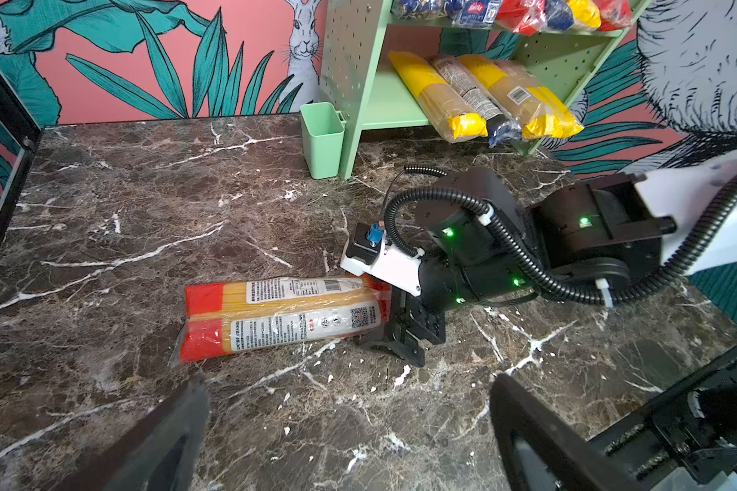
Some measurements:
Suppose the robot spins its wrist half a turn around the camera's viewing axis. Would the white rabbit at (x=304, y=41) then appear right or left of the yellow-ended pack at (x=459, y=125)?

right

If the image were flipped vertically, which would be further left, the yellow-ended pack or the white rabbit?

the white rabbit

